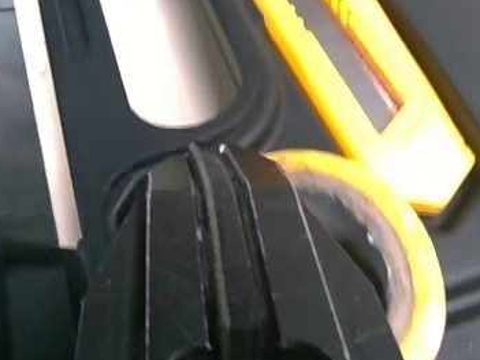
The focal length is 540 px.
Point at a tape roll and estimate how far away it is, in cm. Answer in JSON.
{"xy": [390, 222], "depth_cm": 8.9}
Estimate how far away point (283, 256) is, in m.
0.064
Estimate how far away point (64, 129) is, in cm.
12.1
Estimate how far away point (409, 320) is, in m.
0.085
